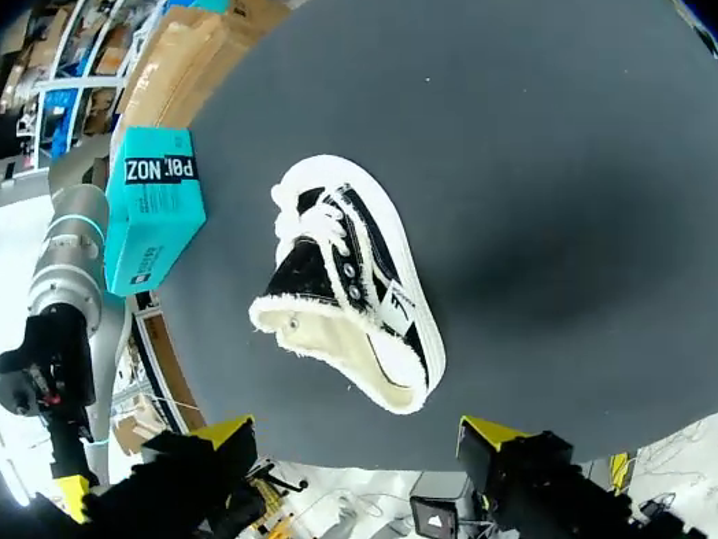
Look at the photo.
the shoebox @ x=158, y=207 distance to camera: 15 inches.
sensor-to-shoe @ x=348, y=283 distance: 8 inches.
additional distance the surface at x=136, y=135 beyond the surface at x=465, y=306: 5 inches.
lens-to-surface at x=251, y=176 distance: 15 inches.
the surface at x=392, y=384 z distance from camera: 11 inches.
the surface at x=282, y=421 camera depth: 16 inches.
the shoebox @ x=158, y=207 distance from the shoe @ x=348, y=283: 15 inches.
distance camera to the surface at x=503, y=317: 9 inches.
